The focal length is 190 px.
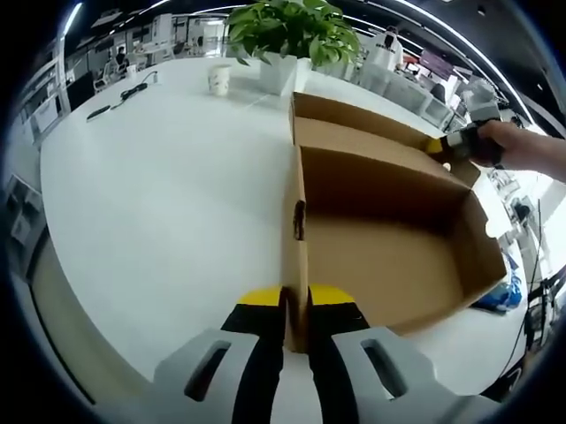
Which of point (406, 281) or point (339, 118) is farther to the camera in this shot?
point (339, 118)

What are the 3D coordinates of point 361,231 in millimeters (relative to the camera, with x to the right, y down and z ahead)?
(83, 31, 208)

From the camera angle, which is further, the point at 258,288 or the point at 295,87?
the point at 295,87

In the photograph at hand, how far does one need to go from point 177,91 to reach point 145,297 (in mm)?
585

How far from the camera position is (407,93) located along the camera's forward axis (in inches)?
31.06

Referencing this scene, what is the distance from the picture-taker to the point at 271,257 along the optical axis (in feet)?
0.60

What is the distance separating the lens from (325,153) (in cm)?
16.4

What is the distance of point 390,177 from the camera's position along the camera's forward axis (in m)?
0.19

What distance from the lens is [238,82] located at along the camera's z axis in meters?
0.51

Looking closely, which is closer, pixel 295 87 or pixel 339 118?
pixel 339 118

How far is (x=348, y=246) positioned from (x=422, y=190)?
125mm

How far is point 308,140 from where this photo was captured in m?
0.17

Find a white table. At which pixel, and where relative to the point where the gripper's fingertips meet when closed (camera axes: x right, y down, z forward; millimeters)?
[150, 194], offset (-185, -64, 75)

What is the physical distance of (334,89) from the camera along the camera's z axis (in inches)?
24.71

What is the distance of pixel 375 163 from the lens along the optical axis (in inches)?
6.89

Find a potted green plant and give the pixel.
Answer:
(287, 34)

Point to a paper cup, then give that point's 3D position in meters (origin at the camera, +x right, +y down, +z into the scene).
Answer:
[219, 79], at (-0.184, -0.324, 0.379)

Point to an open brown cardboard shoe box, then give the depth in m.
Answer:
[389, 255], 0.193 m

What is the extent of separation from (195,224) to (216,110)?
29.3 centimetres

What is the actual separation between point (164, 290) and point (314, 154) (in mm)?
196

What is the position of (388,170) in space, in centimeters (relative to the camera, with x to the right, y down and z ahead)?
(10.5, -3.8, 18.1)

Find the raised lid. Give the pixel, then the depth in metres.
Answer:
(354, 133), 0.243 metres
